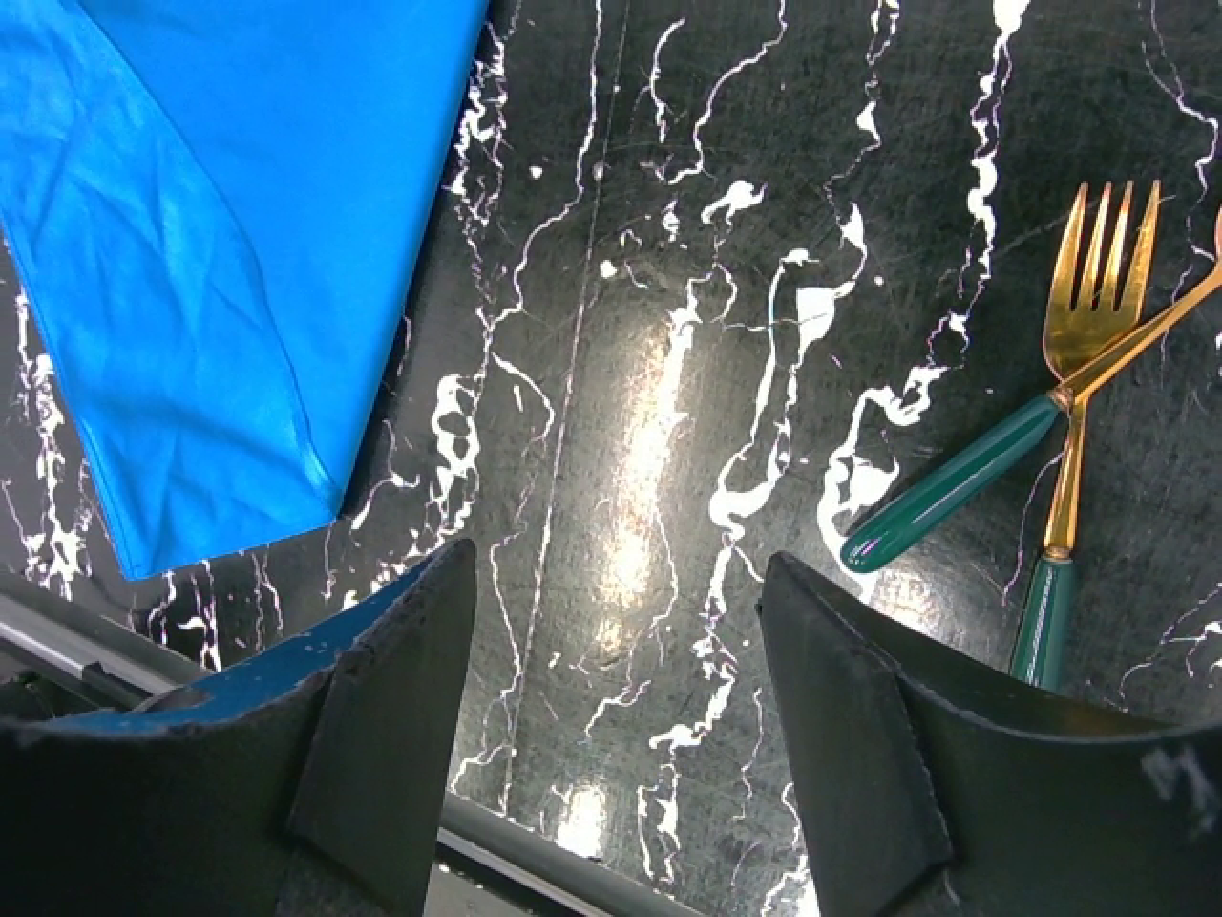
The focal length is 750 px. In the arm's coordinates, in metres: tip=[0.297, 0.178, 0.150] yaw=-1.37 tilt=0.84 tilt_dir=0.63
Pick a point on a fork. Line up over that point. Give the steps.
Fork: pixel (1079, 325)
Where the gripper would land: (774, 474)
Offset right in the image ≈ 0.094 m
Offset up in the image ≈ 0.050 m
Image right, in the arm's axes = (cos(yaw), sin(yaw)) = (cos(-1.37), sin(-1.37)) = (0.199, -0.980)
Image up, in the arm's axes = (-sin(yaw), cos(yaw)) = (0.980, 0.199)
Move = offset right * image right + offset up * image up = 0.094 * (0.199, -0.980) + 0.050 * (0.980, 0.199) = (0.068, -0.082) m
Goal = tip + move = (0.297, 0.178) + (0.068, -0.082) = (0.365, 0.096) m
Distance to move = sqrt(0.068^2 + (-0.082)^2) = 0.107 m
Lined up to begin with (within 0.02 m)? 0.107 >= 0.02, so no
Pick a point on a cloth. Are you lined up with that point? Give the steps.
Cloth: pixel (222, 167)
Where the gripper would land: (774, 474)
Offset right in the image ≈ -0.265 m
Offset up in the image ≈ 0.138 m
Image right, in the arm's axes = (cos(yaw), sin(yaw)) = (cos(-1.37), sin(-1.37)) = (0.199, -0.980)
Image up, in the arm's axes = (-sin(yaw), cos(yaw)) = (0.980, 0.199)
Move = offset right * image right + offset up * image up = -0.265 * (0.199, -0.980) + 0.138 * (0.980, 0.199) = (0.083, 0.287) m
Goal = tip + move = (0.297, 0.178) + (0.083, 0.287) = (0.380, 0.465) m
Distance to move = sqrt(0.083^2 + 0.287^2) = 0.299 m
Lined up (within 0.02 m)? 0.299 >= 0.02, so no
